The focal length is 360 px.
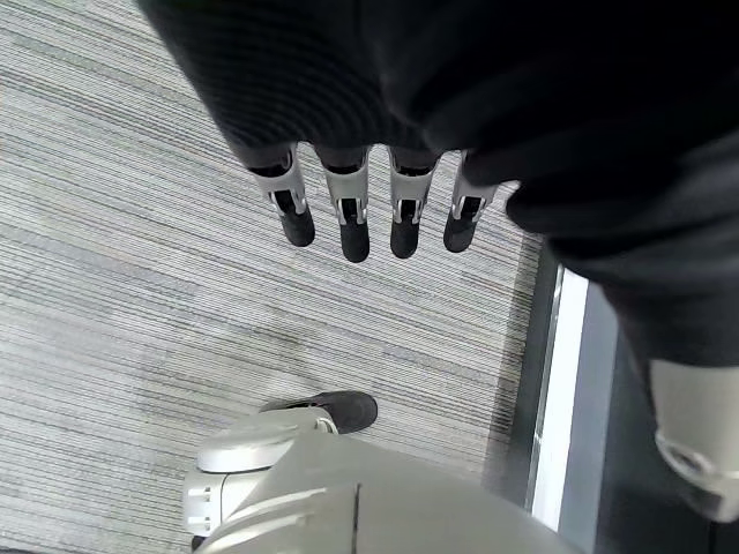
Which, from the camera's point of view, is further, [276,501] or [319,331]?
[319,331]

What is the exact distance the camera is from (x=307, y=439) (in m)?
0.21

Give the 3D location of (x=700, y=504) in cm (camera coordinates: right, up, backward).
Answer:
(7.1, -4.6, -7.9)

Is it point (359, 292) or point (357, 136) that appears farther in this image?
point (359, 292)

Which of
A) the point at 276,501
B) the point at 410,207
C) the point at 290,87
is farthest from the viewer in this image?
the point at 410,207

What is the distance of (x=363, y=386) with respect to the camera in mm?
534

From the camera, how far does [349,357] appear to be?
0.54 metres

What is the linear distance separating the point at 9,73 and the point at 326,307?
53.7 cm

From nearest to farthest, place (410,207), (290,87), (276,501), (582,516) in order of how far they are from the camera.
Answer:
(290,87), (276,501), (410,207), (582,516)

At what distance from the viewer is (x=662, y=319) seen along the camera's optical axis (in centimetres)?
6.2

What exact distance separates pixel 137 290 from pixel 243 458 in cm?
37.5

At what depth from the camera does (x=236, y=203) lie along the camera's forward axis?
532 millimetres

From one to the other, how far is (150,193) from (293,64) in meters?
0.55

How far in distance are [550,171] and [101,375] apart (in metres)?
0.57

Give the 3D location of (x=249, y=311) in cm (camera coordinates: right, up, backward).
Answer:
(-18.2, -1.9, -51.6)

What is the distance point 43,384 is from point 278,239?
34.5 cm

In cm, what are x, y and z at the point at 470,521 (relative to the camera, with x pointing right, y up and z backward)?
(2.3, -5.4, -8.8)

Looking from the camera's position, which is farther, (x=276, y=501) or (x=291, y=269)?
(x=291, y=269)

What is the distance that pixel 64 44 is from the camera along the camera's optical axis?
1.660 feet

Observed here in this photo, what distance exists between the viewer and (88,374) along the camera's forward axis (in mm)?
462

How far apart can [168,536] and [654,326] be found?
1.889 feet

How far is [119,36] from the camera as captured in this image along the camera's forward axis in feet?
1.73

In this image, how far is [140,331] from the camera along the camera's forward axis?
0.48 metres
